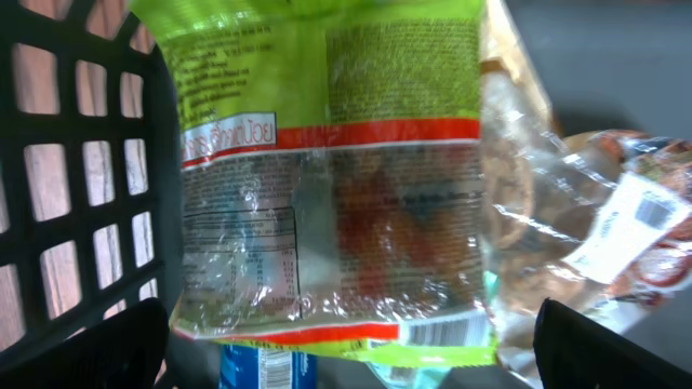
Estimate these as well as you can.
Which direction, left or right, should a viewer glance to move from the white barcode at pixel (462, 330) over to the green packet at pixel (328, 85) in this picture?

left

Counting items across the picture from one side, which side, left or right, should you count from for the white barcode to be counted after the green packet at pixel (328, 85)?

left

